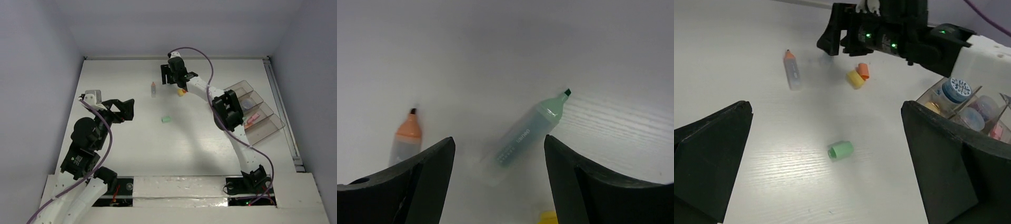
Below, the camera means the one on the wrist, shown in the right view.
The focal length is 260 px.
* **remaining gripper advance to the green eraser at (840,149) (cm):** 10.7
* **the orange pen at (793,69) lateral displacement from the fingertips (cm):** left by 8.2
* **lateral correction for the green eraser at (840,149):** right
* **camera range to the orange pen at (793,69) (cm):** 53.0
